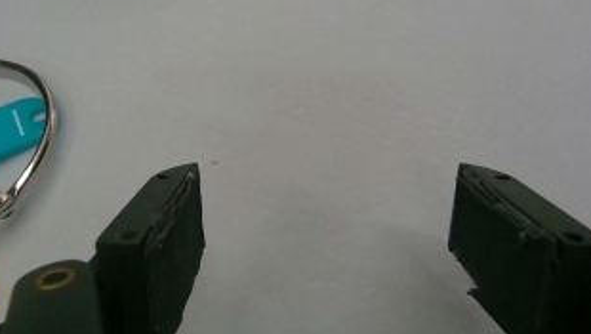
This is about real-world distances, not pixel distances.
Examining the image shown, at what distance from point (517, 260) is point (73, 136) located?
0.14 m

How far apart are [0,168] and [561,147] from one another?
188 mm

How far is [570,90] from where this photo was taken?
0.15 metres

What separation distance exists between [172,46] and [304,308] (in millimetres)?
114

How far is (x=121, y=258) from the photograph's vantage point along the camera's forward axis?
0.06 m

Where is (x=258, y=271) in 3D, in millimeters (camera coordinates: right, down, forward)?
(-11, 30, 119)

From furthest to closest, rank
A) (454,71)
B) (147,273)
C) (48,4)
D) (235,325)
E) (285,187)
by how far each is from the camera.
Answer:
1. (48,4)
2. (454,71)
3. (285,187)
4. (235,325)
5. (147,273)

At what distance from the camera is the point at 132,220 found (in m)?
0.07

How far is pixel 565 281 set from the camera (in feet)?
0.21

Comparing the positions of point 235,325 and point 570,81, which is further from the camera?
point 570,81

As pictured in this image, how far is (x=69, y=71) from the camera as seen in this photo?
162 millimetres

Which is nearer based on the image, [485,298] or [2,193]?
[485,298]

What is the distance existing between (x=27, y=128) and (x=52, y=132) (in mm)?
11

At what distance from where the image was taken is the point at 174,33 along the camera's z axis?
0.17m

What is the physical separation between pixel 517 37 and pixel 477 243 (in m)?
0.12

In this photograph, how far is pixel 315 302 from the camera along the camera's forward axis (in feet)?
0.38

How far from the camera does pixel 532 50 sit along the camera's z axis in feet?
0.52

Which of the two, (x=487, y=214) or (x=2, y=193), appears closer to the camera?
(x=487, y=214)

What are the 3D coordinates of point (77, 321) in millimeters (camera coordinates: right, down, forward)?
(-29, 21, 54)

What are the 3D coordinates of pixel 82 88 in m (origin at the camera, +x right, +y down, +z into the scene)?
(-0.081, -0.030, 0.157)

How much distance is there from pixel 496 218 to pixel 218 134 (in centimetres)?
9.5

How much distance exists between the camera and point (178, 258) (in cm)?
7.7

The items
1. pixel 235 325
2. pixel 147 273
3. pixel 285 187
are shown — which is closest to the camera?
pixel 147 273
